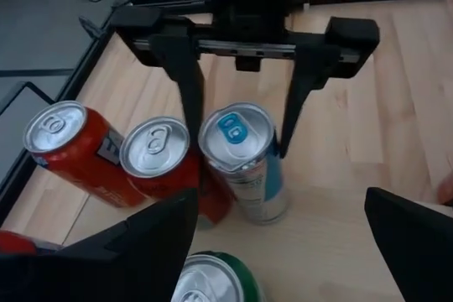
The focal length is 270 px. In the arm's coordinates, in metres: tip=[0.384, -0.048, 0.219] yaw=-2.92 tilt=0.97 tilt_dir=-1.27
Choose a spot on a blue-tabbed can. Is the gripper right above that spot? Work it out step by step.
Blue-tabbed can: at (240, 159)
Going straight down, the gripper lands at: (296, 282)
Error right in the picture ≈ -0.029 m
Error up in the picture ≈ 0.051 m
Picture right, in the arm's axes = (cos(yaw), sin(yaw)) = (cos(-2.92), sin(-2.92)) = (-0.976, -0.220)
Picture up, in the arm's axes = (-sin(yaw), cos(yaw)) = (0.220, -0.976)
Move = error right × picture right + error up × picture up = -0.029 × (-0.976, -0.220) + 0.051 × (0.220, -0.976) = (0.040, -0.043) m
Goal = tip + move = (0.384, -0.048) + (0.040, -0.043) = (0.424, -0.091) m
Distance to move = √(0.040² + (-0.043)²) = 0.059 m
Lined up (within 0.02 m)? 0.059 ≥ 0.02, so no
